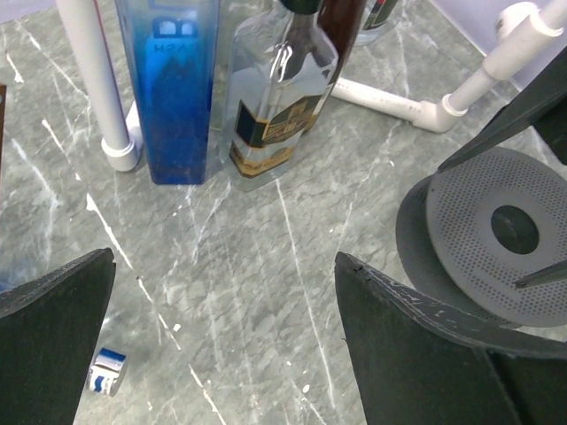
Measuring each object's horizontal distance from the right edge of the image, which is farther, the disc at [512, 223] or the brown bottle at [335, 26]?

the brown bottle

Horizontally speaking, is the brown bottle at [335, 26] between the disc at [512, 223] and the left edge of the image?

yes

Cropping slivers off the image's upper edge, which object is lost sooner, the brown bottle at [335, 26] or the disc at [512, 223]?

the brown bottle

